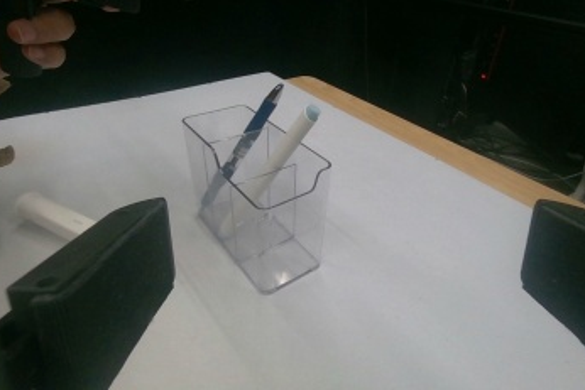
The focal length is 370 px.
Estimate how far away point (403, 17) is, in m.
1.523
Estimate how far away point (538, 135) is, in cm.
191.7
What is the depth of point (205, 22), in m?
1.023
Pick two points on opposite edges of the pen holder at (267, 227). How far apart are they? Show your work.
Physical size: about 15.6 cm
Edge pixels: (249, 109), (284, 284)
Apparent size = sqrt((284 - 249)^2 + (284 - 109)^2) = 178 px
